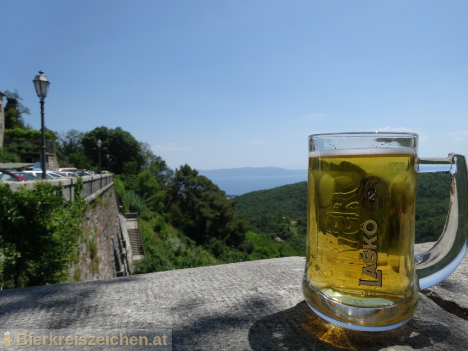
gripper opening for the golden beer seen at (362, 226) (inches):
3.0
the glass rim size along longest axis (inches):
3.1
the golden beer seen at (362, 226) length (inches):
4.5
